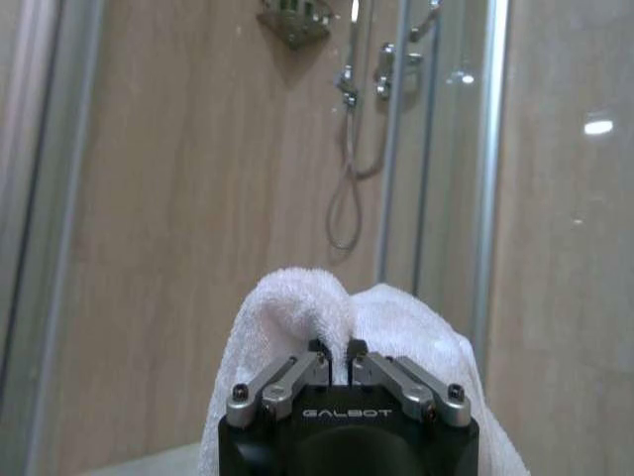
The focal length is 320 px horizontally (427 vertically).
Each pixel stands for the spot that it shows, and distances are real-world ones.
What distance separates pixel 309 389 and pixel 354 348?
0.184ft

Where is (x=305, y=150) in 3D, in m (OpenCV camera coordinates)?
(-0.056, -0.252, 1.144)

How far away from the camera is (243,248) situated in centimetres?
106.6

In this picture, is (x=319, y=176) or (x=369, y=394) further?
(x=319, y=176)

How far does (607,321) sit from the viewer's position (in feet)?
2.075

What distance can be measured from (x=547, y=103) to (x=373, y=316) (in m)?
0.735

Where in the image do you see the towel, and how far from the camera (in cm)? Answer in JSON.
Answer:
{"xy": [297, 306], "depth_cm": 21.2}

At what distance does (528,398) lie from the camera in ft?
2.259

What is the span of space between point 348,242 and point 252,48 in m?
0.607

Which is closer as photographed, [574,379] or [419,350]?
[419,350]

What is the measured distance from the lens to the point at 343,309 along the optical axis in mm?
214

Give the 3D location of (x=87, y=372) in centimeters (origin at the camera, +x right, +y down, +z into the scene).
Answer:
(-55.4, 22.6, 75.6)

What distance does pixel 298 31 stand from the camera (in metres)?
1.143

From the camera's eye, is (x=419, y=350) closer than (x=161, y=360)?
Yes

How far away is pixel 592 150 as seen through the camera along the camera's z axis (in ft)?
2.215

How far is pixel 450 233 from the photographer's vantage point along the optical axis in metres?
0.751

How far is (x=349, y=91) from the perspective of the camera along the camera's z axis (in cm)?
103.7

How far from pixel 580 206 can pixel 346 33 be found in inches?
30.62
